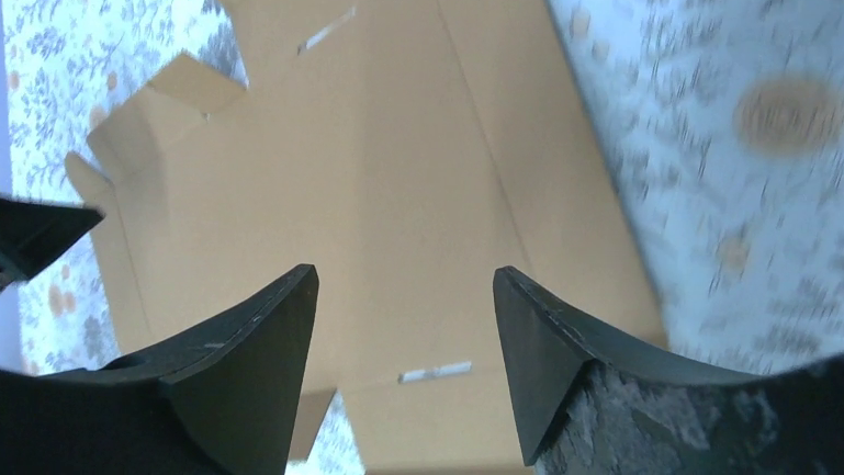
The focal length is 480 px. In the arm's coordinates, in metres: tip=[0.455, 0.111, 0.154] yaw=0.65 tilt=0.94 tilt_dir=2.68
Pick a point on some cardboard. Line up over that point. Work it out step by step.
Cardboard: pixel (397, 165)
Going straight down, the gripper lands at: (541, 232)
Error right in the image: about -0.099 m
Error up in the image: about 0.042 m
Image right, in the arm's axes = (cos(yaw), sin(yaw)) = (cos(0.65), sin(0.65)) = (0.796, 0.605)
Image up, in the arm's axes = (-sin(yaw), cos(yaw)) = (-0.605, 0.796)
Move = error right * image right + error up * image up = -0.099 * (0.796, 0.605) + 0.042 * (-0.605, 0.796) = (-0.104, -0.026) m
Target = tip + move = (0.455, 0.111) + (-0.104, -0.026) = (0.351, 0.085) m
Length of the move = sqrt((-0.104)^2 + (-0.026)^2) = 0.107 m
Already lined up (within 0.02 m)? 0.107 >= 0.02, so no
